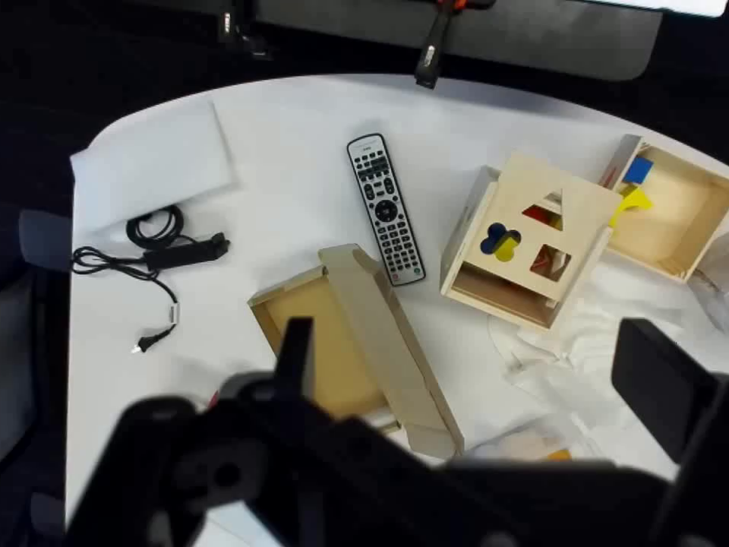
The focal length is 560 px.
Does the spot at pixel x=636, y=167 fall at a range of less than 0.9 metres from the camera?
yes
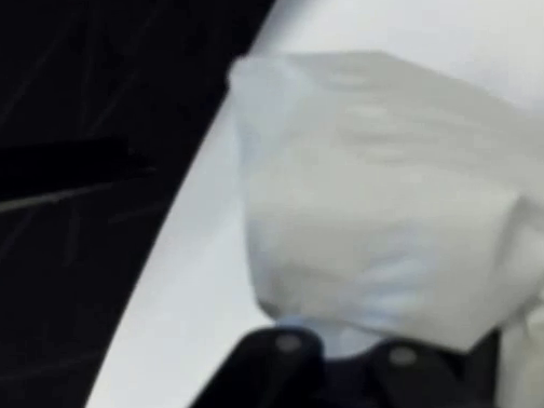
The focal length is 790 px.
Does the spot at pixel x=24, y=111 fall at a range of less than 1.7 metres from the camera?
yes
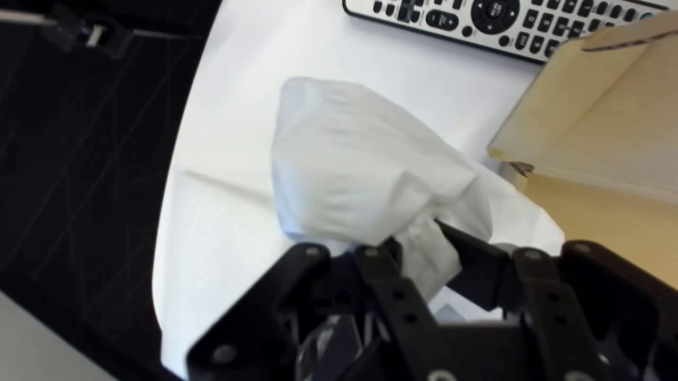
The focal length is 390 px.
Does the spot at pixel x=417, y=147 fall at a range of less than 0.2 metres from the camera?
yes
